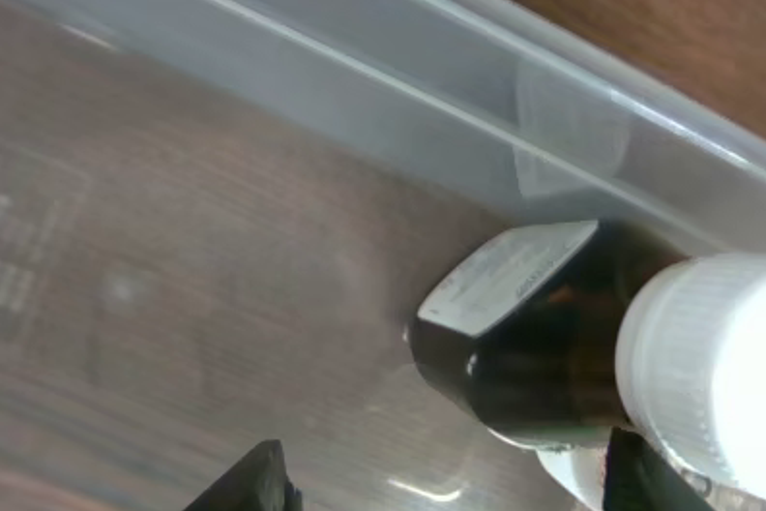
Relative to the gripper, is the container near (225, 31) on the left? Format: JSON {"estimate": true}
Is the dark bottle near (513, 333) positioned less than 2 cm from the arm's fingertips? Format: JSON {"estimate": false}
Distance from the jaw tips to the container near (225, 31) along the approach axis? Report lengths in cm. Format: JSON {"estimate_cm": 10.6}
